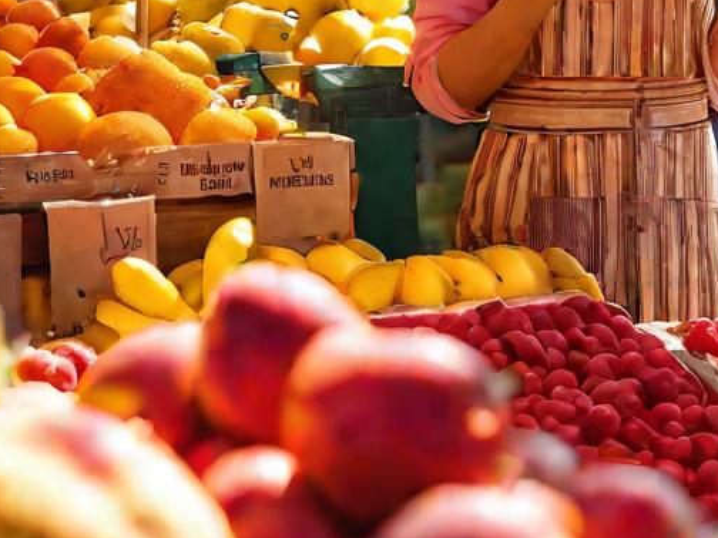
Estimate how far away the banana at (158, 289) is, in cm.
329.1
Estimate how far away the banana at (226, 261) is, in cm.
343.4
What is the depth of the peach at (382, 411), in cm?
140.8
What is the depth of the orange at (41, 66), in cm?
390.0
